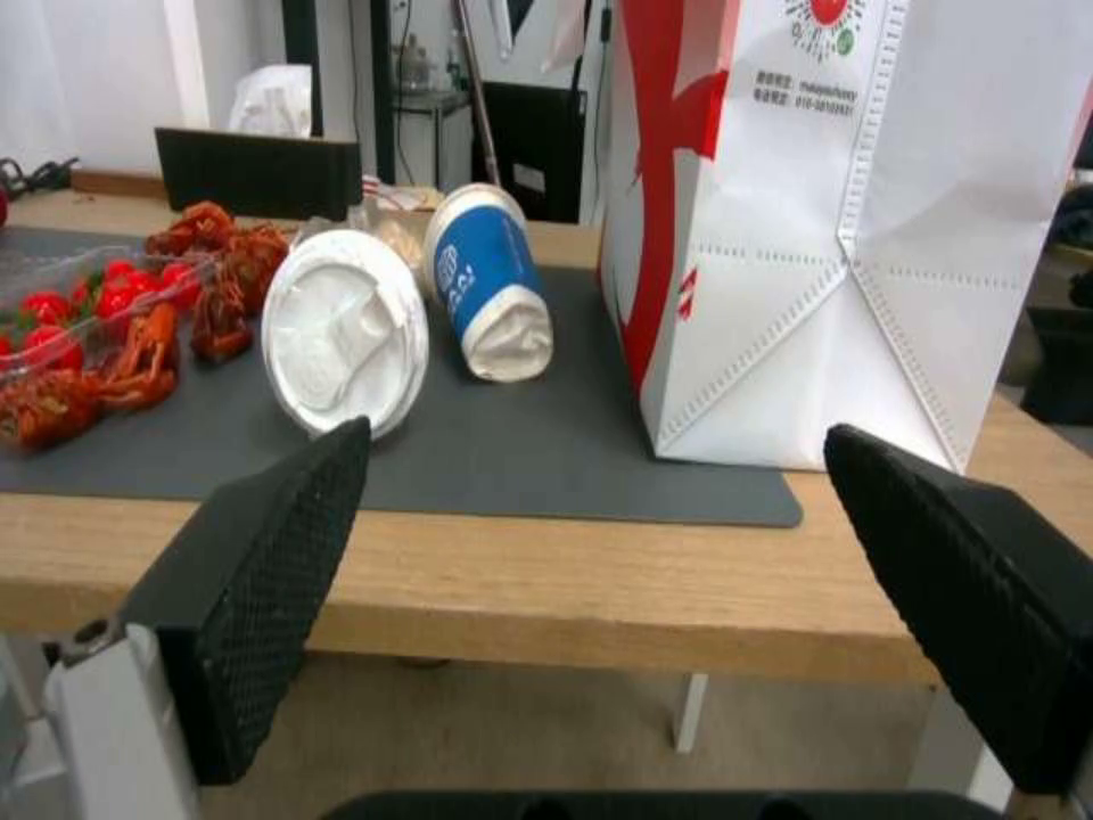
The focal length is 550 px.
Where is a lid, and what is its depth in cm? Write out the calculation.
Position in the image: (343, 317)
Opposite edges: (262, 334), (427, 334)
Apparent size = 427 − 262 = 165 px
Actual size ≈ 8.7 cm
Depth = focal length × actual size / apparent size = 550 × 8.7 / 165 = 29.0 cm
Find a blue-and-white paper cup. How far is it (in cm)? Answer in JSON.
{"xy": [479, 269], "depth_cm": 40.1}
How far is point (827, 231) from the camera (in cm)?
29.5
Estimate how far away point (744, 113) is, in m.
0.269
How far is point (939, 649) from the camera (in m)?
0.088
